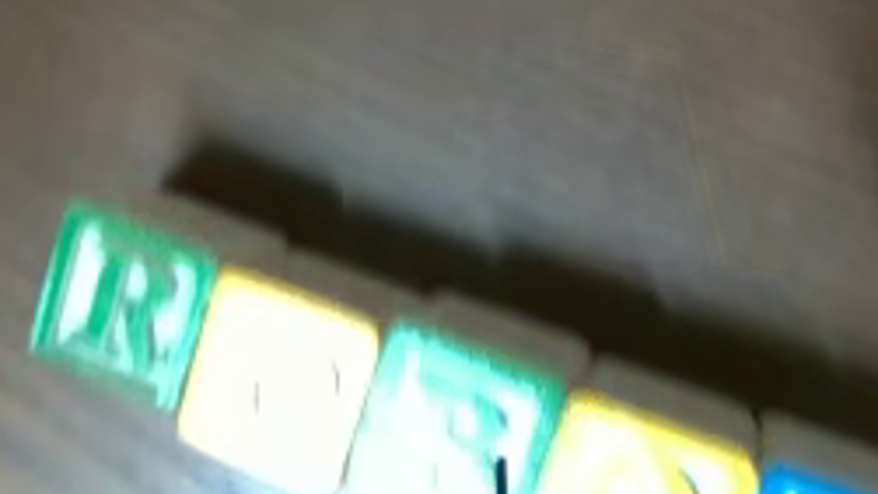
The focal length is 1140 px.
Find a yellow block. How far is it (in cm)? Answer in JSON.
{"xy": [288, 345], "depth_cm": 18.4}
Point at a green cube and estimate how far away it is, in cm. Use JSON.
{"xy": [131, 275], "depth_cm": 19.0}
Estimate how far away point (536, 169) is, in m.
0.201
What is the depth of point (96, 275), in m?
0.192
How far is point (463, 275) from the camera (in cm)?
20.6
